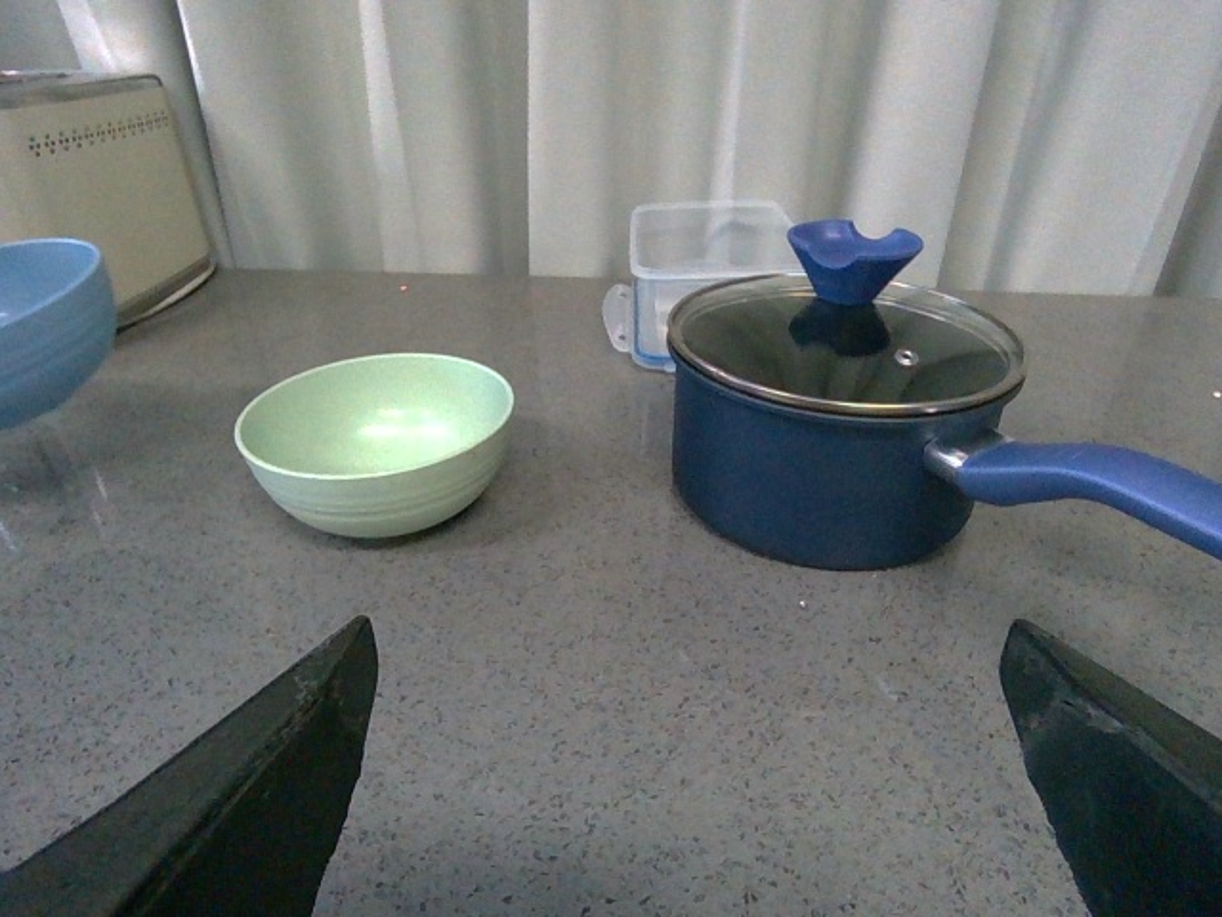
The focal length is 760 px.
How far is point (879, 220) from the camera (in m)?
0.700
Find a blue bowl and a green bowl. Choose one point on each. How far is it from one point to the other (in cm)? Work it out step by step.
Blue bowl: pixel (58, 297), depth ≈ 34.3 cm
Green bowl: pixel (371, 447), depth ≈ 43.3 cm
Difference across the image ≈ 13.4 cm
Depth difference = 43.3 - 34.3 = 9.0 cm
Distance = √(difference across the image² + depth difference²) = √(13.4² + 9.0²) = 16.1 cm
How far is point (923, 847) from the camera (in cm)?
23.9
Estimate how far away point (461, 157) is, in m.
0.702
